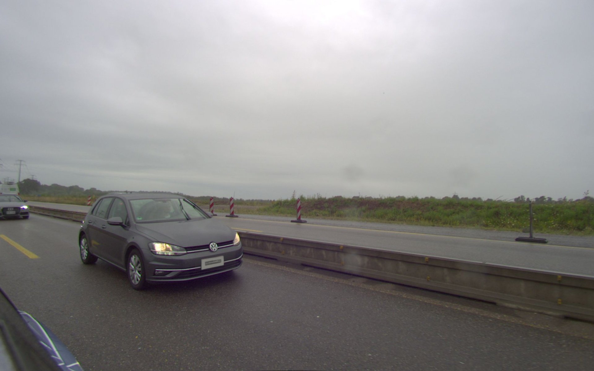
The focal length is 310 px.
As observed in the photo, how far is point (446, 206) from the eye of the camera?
19816mm

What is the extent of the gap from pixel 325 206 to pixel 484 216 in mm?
11374

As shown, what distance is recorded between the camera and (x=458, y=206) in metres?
19.3

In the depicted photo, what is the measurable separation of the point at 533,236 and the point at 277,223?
35.2 feet

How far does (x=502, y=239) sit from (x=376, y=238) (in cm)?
407

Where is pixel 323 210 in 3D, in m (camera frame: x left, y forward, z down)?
(-2.50, 25.05, 2.02)

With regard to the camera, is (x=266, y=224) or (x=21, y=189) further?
(x=21, y=189)

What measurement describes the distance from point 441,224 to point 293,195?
18.0 m

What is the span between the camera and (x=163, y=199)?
22.4ft

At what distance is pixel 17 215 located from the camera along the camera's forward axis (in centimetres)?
1800

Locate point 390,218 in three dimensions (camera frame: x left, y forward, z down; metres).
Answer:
(-6.37, 20.09, 2.15)

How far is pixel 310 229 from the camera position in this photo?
41.6ft

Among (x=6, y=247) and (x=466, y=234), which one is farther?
(x=466, y=234)

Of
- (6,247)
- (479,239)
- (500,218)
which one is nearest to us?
(6,247)

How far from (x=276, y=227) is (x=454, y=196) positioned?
42.9 ft

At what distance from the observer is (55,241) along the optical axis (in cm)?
953

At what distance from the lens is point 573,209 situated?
15509 millimetres

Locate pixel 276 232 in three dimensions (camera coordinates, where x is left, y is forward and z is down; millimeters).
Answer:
(586, 11597, 1753)

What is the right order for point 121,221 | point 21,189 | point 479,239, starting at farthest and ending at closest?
point 21,189, point 479,239, point 121,221

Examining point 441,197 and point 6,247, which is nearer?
point 6,247

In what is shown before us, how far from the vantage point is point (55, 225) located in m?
14.4

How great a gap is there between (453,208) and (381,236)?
11.2 m

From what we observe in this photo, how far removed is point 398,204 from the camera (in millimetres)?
21926
